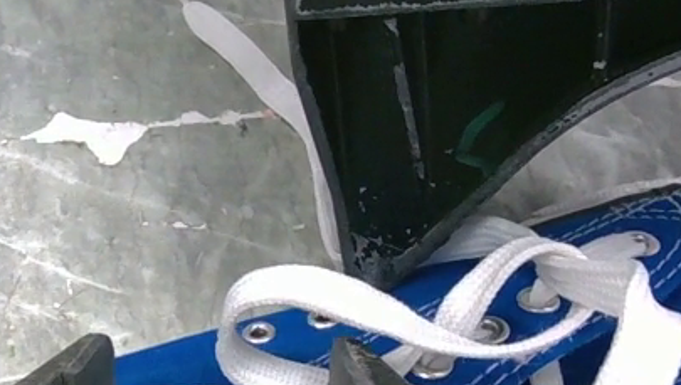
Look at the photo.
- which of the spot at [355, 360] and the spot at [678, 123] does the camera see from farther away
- the spot at [678, 123]
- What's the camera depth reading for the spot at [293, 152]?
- 24.0cm
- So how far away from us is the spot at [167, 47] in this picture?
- 24.9cm
